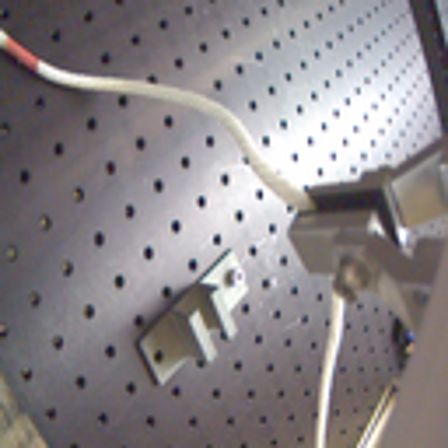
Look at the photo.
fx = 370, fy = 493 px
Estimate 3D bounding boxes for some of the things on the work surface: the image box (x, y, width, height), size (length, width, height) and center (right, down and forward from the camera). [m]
1. metal bracket: [140, 252, 108, 133]; [0.089, 0.031, 0.029]; [-0.013, 0.048, 0.249] m

